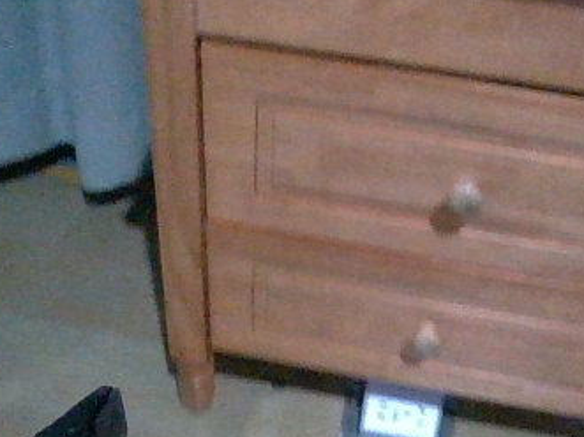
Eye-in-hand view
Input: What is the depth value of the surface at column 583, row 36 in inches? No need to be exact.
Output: 16 in
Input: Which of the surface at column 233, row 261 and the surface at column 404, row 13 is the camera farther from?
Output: the surface at column 233, row 261
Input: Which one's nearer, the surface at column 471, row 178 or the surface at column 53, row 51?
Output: the surface at column 471, row 178
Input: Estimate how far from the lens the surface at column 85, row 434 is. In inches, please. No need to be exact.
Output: 3 in
